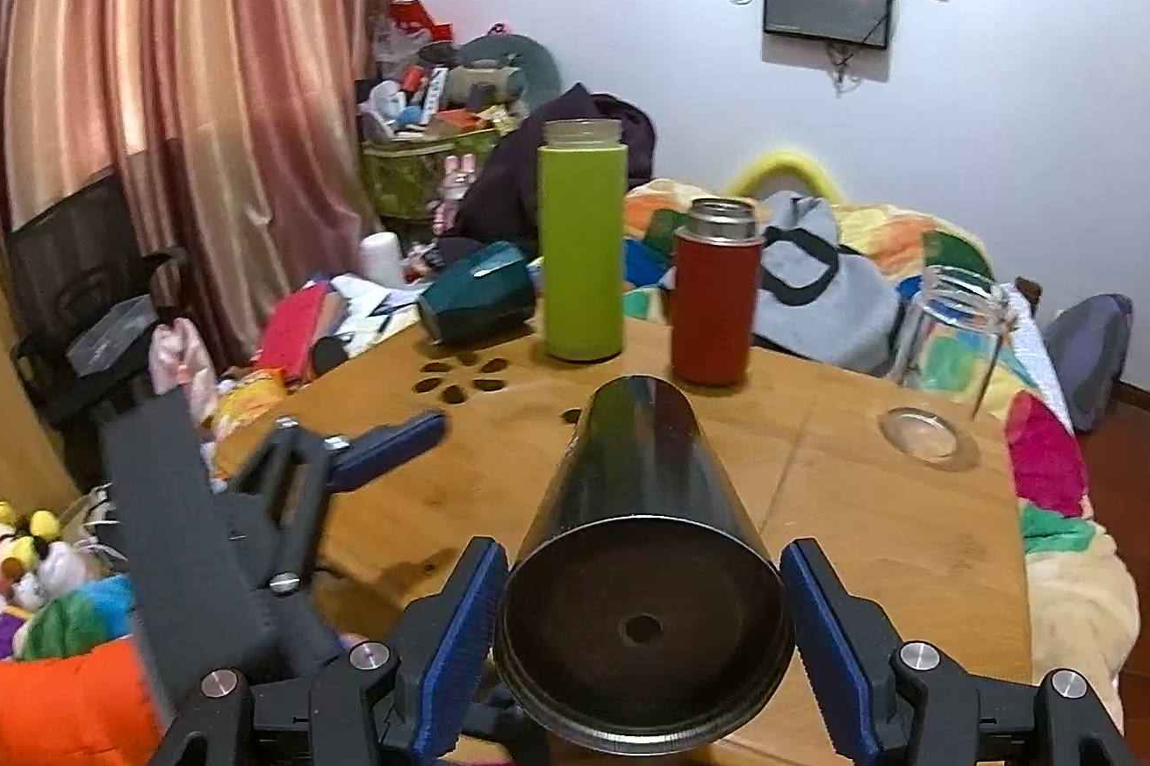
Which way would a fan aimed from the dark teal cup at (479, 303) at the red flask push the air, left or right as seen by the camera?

right

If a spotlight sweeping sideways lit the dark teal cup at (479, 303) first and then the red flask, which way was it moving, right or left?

right

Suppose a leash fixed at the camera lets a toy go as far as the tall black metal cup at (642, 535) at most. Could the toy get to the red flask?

no

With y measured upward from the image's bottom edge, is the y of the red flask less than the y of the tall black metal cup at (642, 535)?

no

